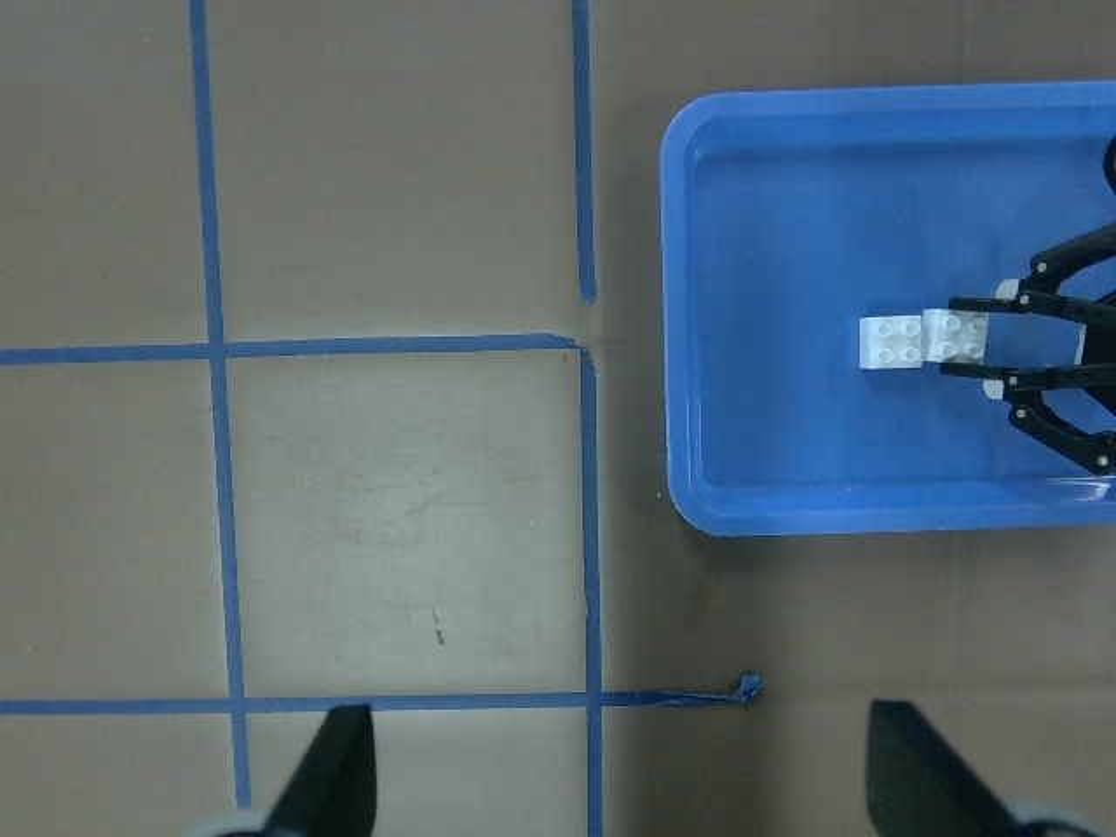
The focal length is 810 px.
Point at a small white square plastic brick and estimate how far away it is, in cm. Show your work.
Location: (890, 340)
Edge pixels: (860, 342), (921, 342)
Span in pixels = 921 - 860 = 61 px
Actual span ≈ 3.7 cm
Depth = focal length · actual span / span in pixels = 810 · 3.7 / 61 = 49.1 cm
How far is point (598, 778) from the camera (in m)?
0.55
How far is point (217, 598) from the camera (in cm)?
54.0
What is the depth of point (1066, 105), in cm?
47.3
